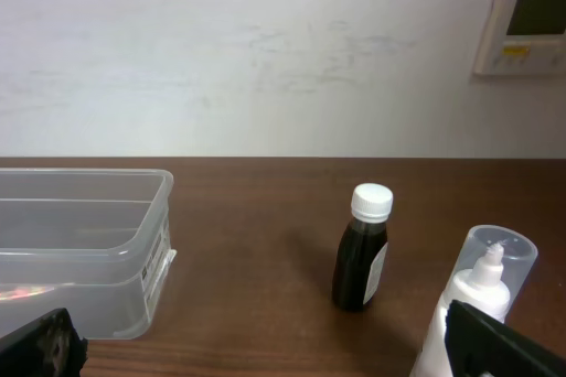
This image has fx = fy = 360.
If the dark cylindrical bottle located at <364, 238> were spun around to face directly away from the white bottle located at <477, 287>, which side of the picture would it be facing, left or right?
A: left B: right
A
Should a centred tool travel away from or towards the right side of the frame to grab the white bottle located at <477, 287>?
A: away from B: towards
B
